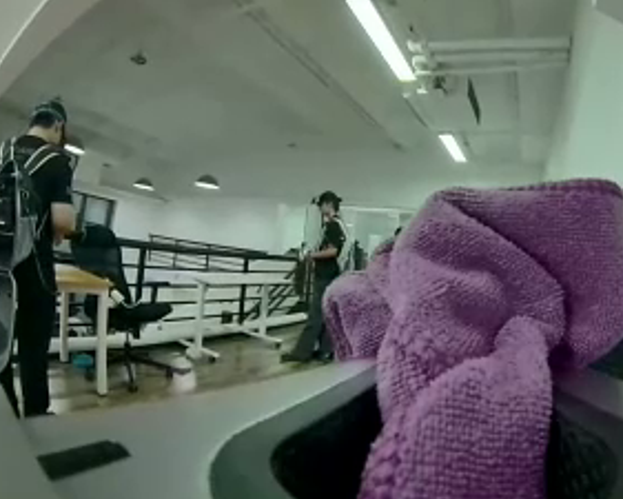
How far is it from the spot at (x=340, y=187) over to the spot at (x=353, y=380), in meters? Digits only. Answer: 5.33
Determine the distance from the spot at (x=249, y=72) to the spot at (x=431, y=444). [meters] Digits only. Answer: 4.53
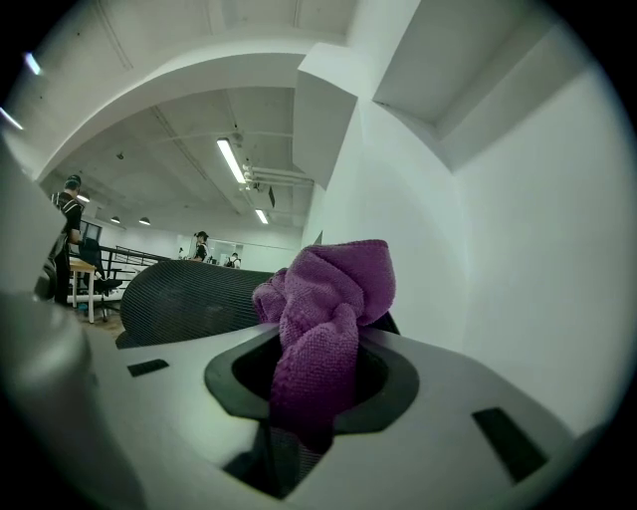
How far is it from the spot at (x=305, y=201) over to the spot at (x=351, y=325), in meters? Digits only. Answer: 3.93
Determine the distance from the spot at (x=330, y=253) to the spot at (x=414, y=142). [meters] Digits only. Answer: 0.30
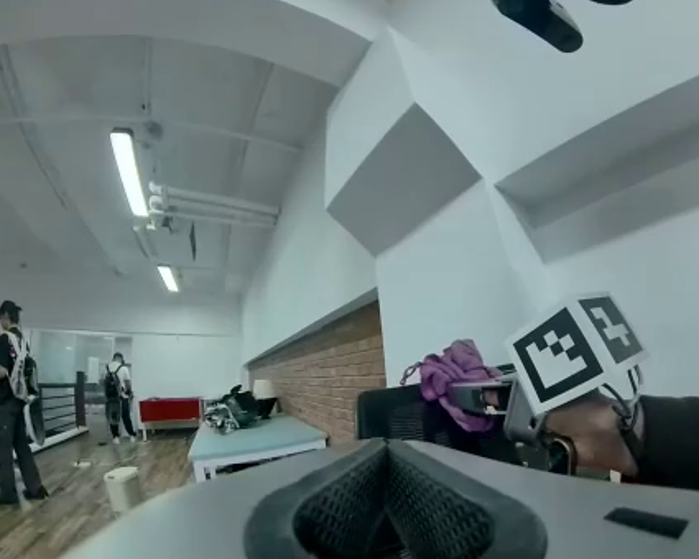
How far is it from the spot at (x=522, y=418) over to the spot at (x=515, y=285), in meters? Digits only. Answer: 0.28
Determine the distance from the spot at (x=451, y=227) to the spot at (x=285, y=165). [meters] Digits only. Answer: 2.28
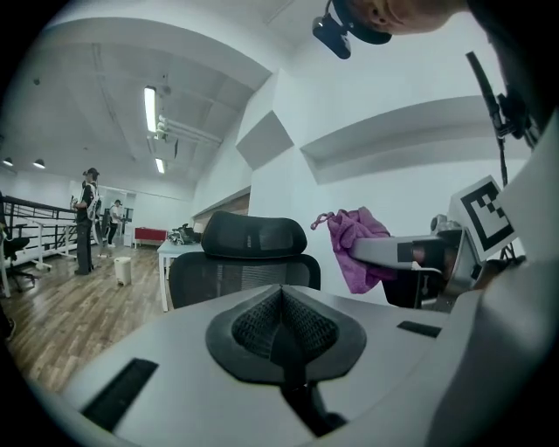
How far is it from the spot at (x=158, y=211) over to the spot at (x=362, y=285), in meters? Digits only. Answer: 5.53
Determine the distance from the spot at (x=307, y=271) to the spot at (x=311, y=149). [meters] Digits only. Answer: 0.57
